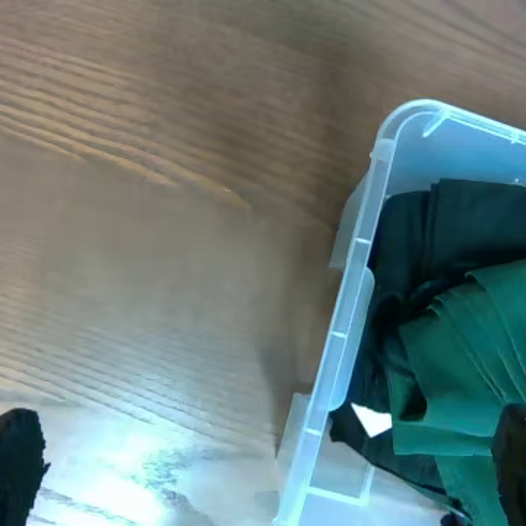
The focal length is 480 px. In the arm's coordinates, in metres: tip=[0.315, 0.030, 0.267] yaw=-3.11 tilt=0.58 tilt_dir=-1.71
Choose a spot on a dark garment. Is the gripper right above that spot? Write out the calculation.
Dark garment: at (463, 227)
Spot straight below the gripper: (215, 346)
Error right in the picture ~ 0.156 m
Error up in the picture ~ 0.082 m
Picture right, in the arm's axes = (cos(yaw), sin(yaw)) = (cos(-3.11), sin(-3.11)) = (-1.000, -0.032)
Picture up, in the arm's axes = (-sin(yaw), cos(yaw)) = (0.032, -1.000)
Move = error right * picture right + error up * picture up = 0.156 * (-1.000, -0.032) + 0.082 * (0.032, -1.000) = (-0.153, -0.087) m
Target = tip + move = (0.315, 0.030) + (-0.153, -0.087) = (0.162, -0.057) m
Length of the move = sqrt((-0.153)**2 + (-0.087)**2) = 0.176 m
Lined up (within 0.02 m)? 0.176 >= 0.02, so no
